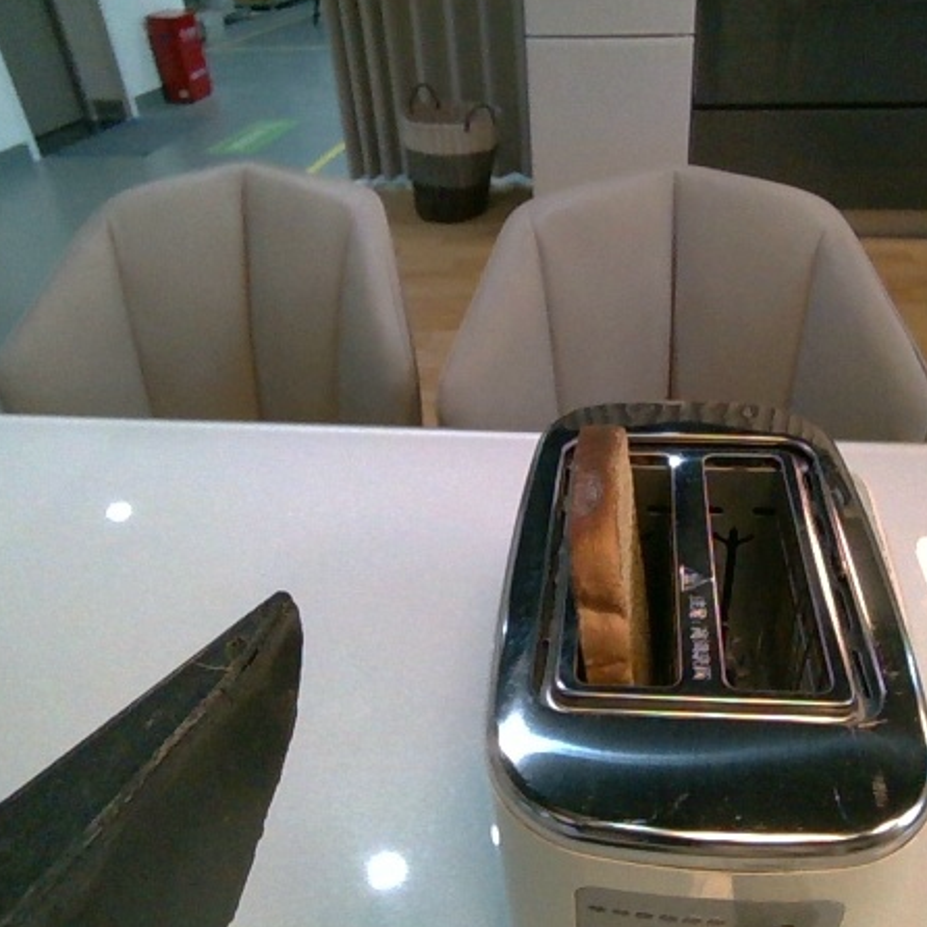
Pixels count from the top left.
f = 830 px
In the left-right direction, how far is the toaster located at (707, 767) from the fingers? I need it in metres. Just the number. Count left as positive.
-0.035

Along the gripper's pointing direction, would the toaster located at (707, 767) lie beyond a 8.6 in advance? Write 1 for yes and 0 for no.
0

